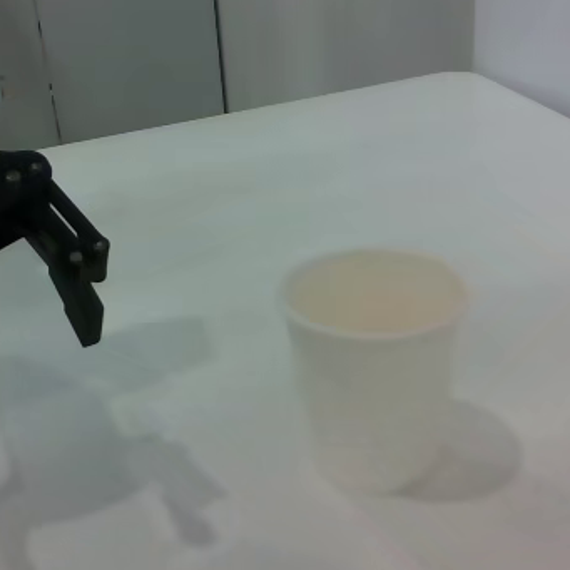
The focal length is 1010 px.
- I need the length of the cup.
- 101 mm
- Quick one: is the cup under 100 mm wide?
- yes
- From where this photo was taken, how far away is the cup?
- 428 mm
